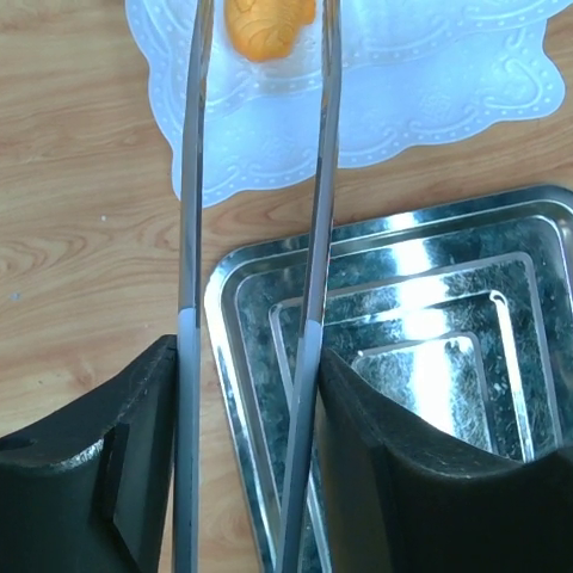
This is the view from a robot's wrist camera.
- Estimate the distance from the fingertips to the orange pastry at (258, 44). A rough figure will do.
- 24 cm
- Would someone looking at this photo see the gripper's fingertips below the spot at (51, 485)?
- No
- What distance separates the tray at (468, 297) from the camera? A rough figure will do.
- 34 cm
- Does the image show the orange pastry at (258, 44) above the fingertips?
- Yes
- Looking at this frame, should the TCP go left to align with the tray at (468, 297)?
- No
